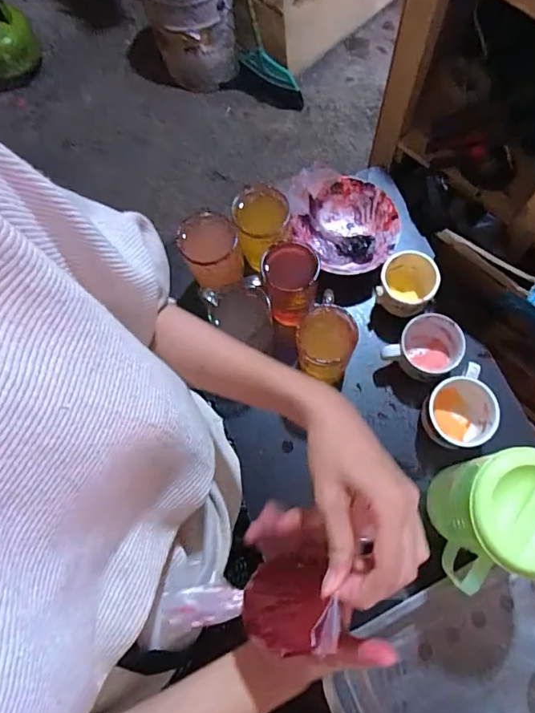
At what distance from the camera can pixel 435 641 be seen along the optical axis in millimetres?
577

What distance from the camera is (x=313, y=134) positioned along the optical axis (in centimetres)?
162.9

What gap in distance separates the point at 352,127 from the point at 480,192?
998 millimetres

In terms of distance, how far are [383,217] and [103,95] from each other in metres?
1.608

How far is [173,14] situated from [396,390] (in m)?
1.482

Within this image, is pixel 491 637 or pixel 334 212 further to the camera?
pixel 334 212

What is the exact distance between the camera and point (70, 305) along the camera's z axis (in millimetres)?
262

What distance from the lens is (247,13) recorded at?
155.3 cm

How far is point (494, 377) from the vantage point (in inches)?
25.31

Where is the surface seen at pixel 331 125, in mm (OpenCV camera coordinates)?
(244, -837, 1619)

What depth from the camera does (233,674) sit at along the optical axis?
1.243 feet

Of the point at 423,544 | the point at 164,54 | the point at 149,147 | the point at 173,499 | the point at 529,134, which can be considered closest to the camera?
the point at 423,544

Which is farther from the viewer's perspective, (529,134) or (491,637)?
(529,134)

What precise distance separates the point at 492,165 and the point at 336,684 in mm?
779

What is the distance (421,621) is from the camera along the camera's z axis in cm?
57.5

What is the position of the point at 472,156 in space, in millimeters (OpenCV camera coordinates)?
(355, -345, 745)

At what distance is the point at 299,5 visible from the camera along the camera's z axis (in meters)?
1.527

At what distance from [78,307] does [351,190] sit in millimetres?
525

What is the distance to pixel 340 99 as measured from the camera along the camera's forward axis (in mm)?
1620

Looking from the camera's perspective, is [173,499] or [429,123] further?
[429,123]

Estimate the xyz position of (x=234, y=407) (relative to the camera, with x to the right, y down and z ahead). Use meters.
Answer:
(-0.038, 0.066, 0.665)

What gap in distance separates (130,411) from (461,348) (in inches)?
17.51

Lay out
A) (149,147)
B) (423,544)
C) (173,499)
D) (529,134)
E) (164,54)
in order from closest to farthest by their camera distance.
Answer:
(423,544), (173,499), (529,134), (164,54), (149,147)
